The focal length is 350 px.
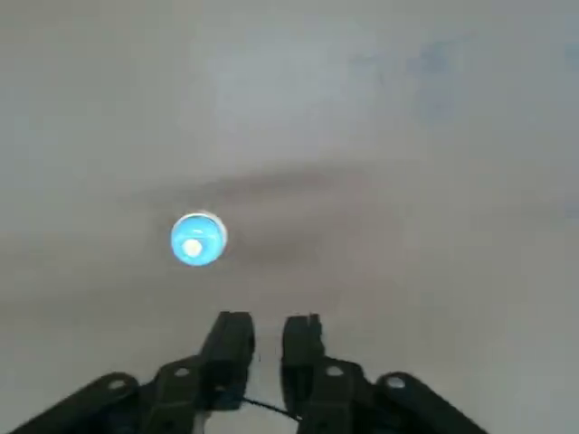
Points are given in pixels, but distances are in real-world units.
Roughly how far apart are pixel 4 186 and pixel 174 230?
20.2cm

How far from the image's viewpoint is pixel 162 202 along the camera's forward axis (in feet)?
1.349

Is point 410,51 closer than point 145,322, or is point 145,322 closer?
point 410,51

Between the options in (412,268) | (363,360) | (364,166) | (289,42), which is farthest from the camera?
(363,360)

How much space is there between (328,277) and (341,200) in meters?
0.100

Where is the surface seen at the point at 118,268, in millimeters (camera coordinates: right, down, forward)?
(-215, 59, 431)

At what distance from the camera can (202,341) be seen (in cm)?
46.3

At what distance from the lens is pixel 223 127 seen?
0.392m

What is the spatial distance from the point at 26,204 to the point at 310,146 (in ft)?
1.110

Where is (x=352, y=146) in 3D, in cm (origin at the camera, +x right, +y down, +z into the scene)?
(6.9, -8.5, 40.3)

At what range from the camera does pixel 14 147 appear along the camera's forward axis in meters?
0.388

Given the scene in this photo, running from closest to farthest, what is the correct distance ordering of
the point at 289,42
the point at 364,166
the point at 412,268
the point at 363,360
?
the point at 289,42 → the point at 364,166 → the point at 412,268 → the point at 363,360

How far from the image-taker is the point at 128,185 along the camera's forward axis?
0.404 m

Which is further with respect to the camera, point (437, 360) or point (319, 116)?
point (437, 360)

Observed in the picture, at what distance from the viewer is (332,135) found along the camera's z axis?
39.9 centimetres

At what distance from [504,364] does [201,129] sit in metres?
0.518

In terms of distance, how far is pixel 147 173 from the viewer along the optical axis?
15.81 inches

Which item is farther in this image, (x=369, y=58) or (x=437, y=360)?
(x=437, y=360)

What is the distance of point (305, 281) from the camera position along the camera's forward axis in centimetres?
44.5

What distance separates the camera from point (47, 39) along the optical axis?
361 mm

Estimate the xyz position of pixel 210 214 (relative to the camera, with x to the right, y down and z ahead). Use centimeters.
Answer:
(-9.7, -0.7, 41.6)

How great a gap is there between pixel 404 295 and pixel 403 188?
14.2 centimetres

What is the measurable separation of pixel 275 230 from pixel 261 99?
0.151 metres
